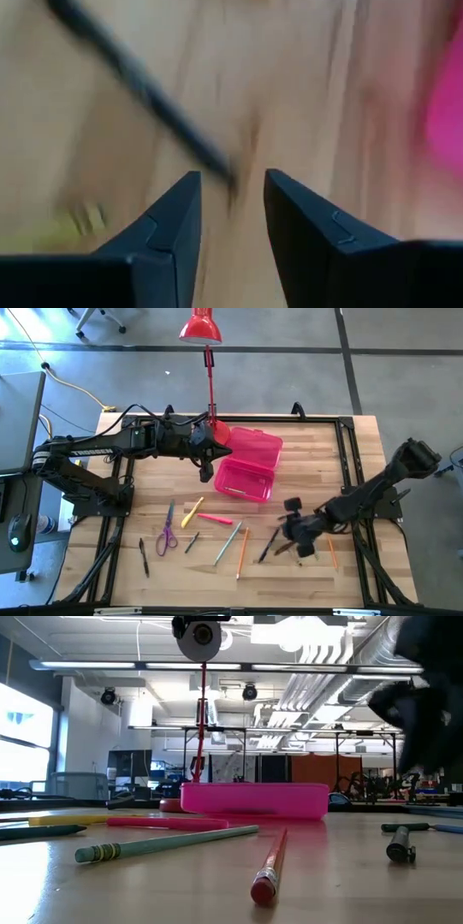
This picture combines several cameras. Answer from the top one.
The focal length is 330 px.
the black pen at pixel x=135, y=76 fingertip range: 80 mm
